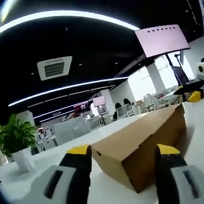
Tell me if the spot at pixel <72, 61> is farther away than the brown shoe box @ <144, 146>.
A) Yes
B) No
A)
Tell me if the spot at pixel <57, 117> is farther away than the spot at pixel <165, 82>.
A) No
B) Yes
B)
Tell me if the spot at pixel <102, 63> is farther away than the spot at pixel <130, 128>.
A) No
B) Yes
B)
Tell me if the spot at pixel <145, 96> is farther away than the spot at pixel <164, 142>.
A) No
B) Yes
B)
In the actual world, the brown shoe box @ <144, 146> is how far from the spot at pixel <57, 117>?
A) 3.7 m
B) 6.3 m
B)
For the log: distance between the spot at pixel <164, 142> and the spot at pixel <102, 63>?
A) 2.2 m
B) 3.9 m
B)
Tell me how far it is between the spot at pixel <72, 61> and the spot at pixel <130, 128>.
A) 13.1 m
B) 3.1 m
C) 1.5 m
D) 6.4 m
B)
